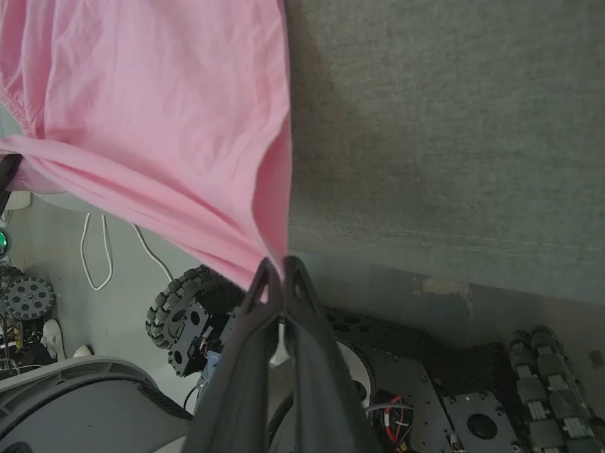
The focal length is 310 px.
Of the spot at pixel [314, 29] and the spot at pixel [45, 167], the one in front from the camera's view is the spot at pixel [314, 29].
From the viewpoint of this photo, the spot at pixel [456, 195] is 11 centimetres away.
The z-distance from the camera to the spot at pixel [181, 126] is 15 centimetres.
